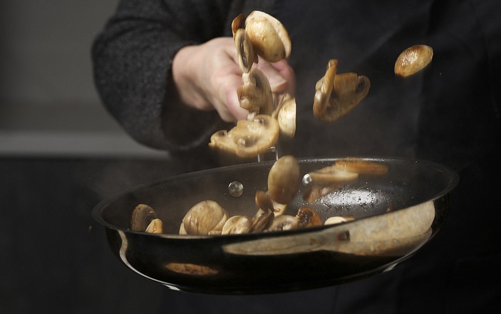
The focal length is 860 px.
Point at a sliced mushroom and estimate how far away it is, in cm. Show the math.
Position in the image: (247, 137)
Edge pixels: (210, 147), (278, 128)
Span in pixels = √((278 − 210)² + (147 − 128)²) = 71 px
Actual span ≈ 5.3 cm
Depth = focal length × actual span ÷ span in pixels = 860 × 5.3 ÷ 71 = 64.2 cm
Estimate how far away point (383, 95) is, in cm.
87.2
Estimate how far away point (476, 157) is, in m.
0.87
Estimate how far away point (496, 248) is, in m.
0.90
